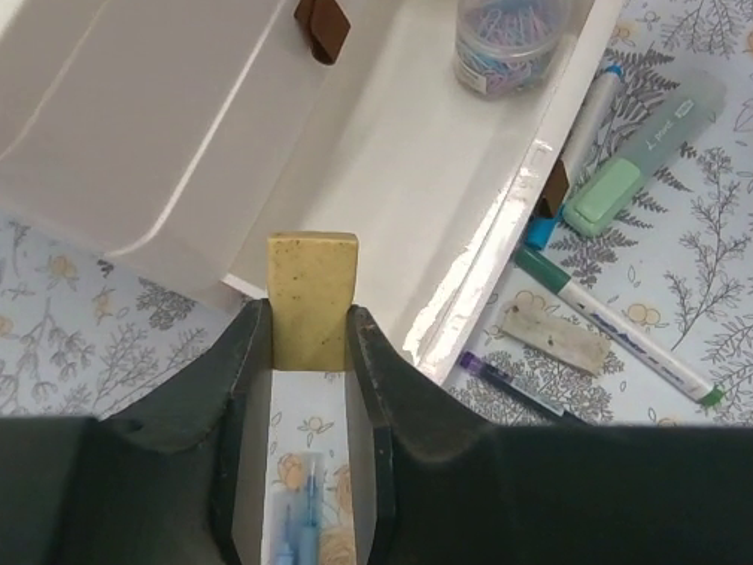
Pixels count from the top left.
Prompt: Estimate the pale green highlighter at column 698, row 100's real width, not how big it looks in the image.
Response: Close to 0.9 inches.

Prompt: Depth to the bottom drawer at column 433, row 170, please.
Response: Depth: 14.1 inches.

